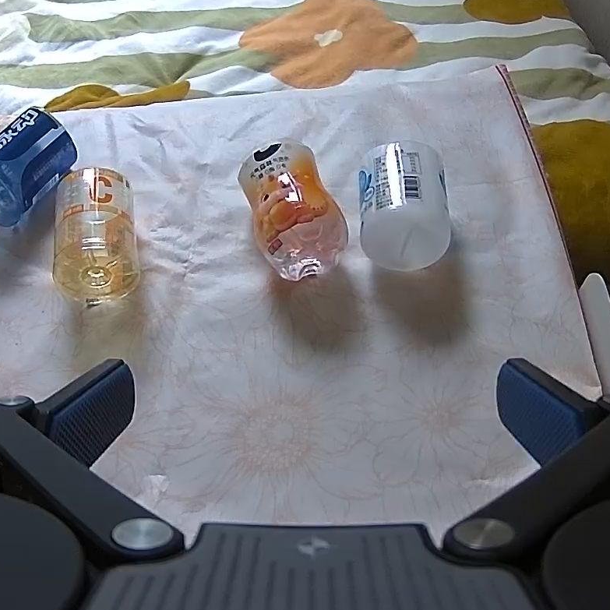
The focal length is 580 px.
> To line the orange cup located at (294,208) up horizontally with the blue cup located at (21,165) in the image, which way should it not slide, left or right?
right
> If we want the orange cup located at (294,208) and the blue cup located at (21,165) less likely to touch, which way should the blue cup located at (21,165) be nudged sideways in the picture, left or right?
left
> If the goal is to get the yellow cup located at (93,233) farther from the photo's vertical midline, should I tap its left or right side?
right
